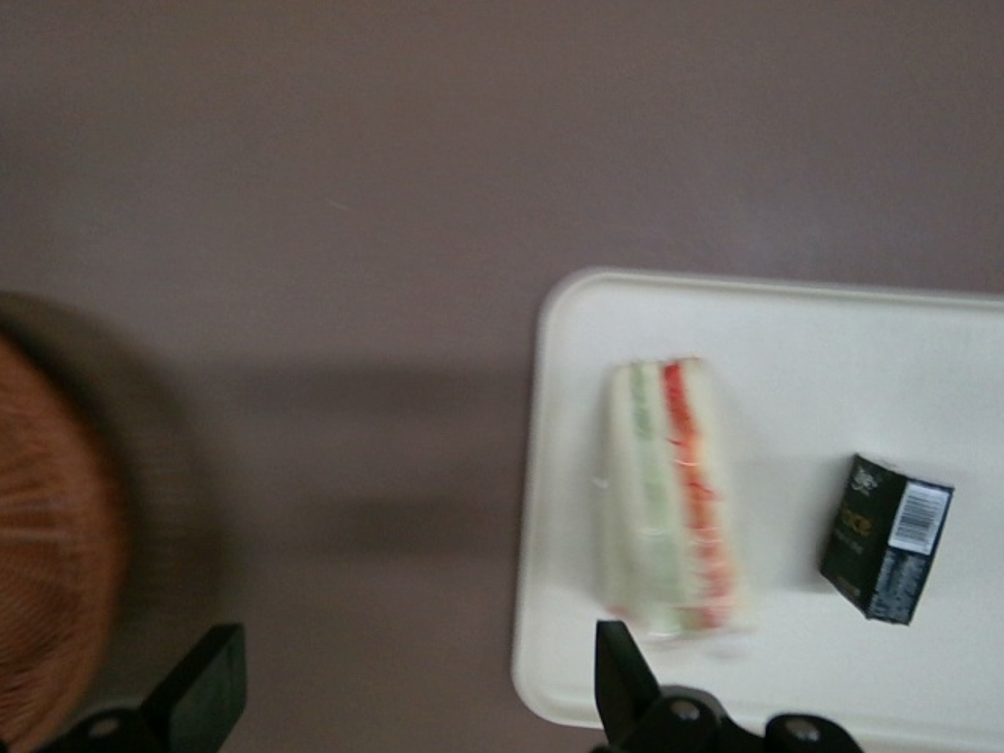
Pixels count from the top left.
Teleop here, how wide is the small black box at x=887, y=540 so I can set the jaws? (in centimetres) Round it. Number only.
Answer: 5
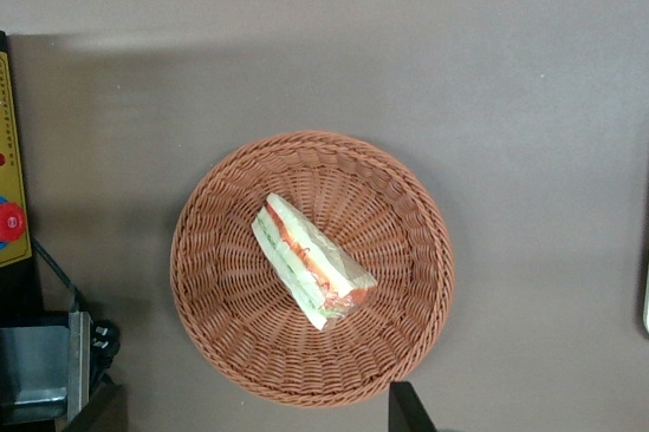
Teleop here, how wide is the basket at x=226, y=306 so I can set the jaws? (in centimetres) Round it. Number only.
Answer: 29
